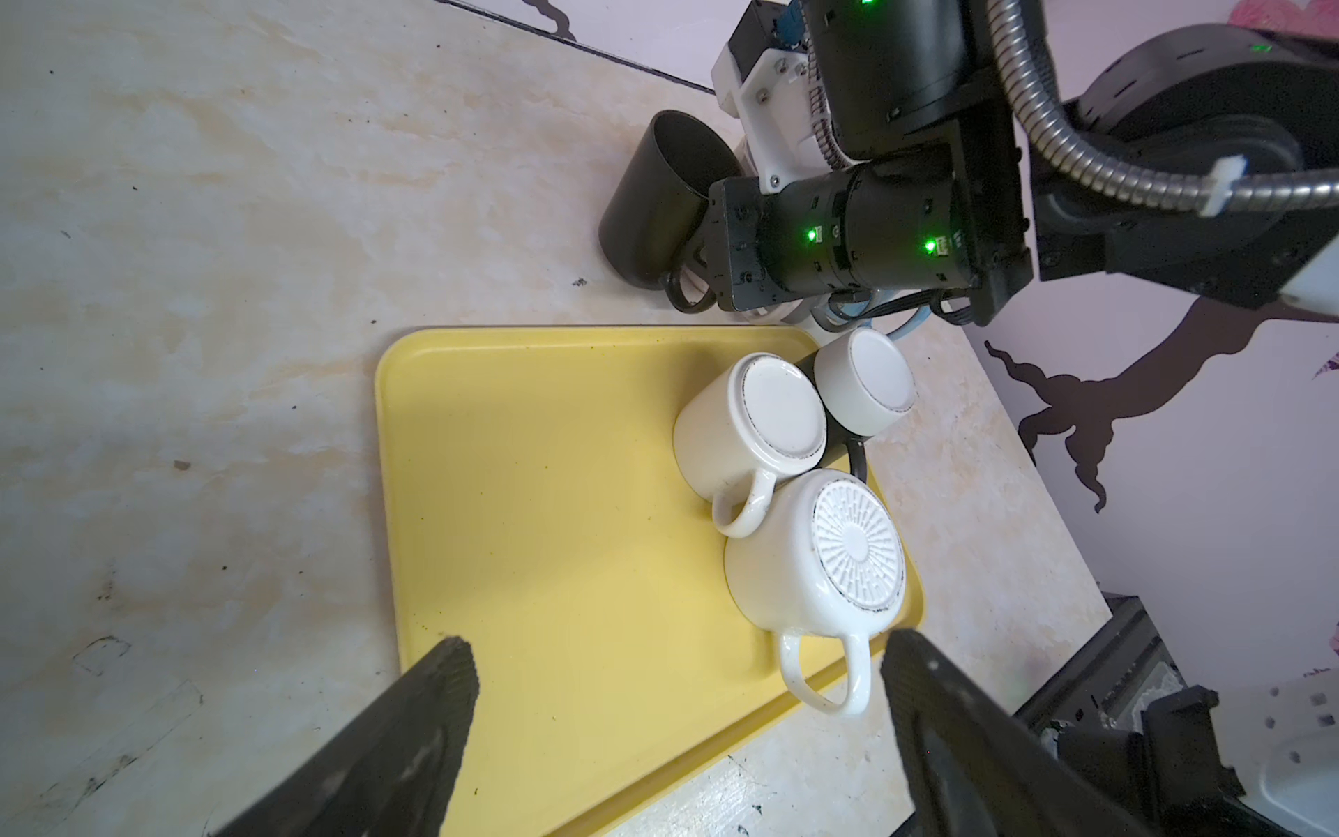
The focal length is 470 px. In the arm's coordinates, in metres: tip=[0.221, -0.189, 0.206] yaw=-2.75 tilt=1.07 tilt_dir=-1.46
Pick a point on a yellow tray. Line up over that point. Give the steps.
Yellow tray: at (507, 507)
Where the gripper would land: (506, 689)
Gap right in the picture ~ -0.015 m
Gap up in the picture ~ 0.087 m
Picture right, in the arm's axes = (cos(yaw), sin(yaw)) = (cos(-2.75), sin(-2.75)) = (-0.924, -0.382)
Picture up, in the arm's axes = (-sin(yaw), cos(yaw)) = (0.382, -0.924)
Move = gap right * picture right + gap up * picture up = -0.015 * (-0.924, -0.382) + 0.087 * (0.382, -0.924) = (0.047, -0.075) m
Target = tip + move = (0.221, -0.189) + (0.047, -0.075) = (0.268, -0.264) m
Length of the move = sqrt(0.047**2 + (-0.075)**2) = 0.089 m
Lined up before moving (within 0.02 m)? 0.089 >= 0.02, so no
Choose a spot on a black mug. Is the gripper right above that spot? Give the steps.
Black mug: at (653, 210)
Where the gripper would land: (506, 689)
Gap right in the picture ~ 0.039 m
Gap up in the picture ~ 0.270 m
Picture right, in the arm's axes = (cos(yaw), sin(yaw)) = (cos(-2.75), sin(-2.75)) = (-0.924, -0.382)
Picture up, in the arm's axes = (-sin(yaw), cos(yaw)) = (0.382, -0.924)
Move = gap right * picture right + gap up * picture up = 0.039 * (-0.924, -0.382) + 0.270 * (0.382, -0.924) = (0.067, -0.264) m
Target = tip + move = (0.221, -0.189) + (0.067, -0.264) = (0.288, -0.453) m
Length of the move = sqrt(0.067**2 + (-0.264)**2) = 0.272 m
Lined up (within 0.02 m)? 0.272 >= 0.02, so no
